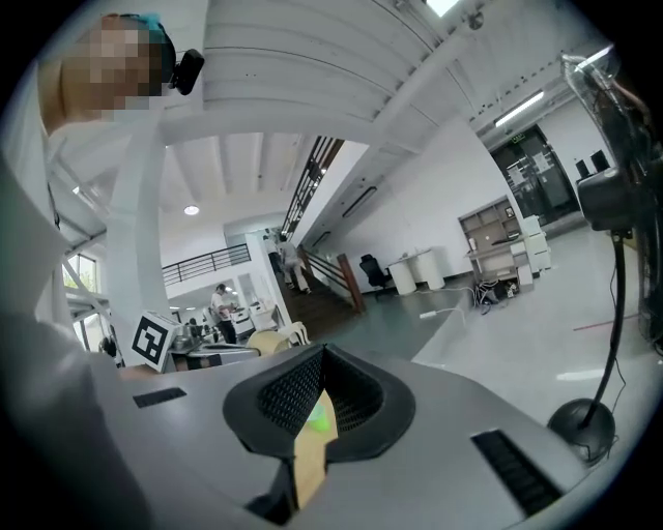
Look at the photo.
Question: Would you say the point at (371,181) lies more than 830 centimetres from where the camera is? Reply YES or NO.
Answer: NO

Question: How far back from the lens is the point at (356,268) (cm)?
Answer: 516.3 centimetres

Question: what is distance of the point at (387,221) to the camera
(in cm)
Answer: 363.6 centimetres

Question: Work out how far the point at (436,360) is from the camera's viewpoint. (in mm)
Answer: 1218 millimetres

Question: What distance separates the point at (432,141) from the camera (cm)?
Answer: 214.6 centimetres

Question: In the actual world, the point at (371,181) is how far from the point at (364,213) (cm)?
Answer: 98.3 centimetres

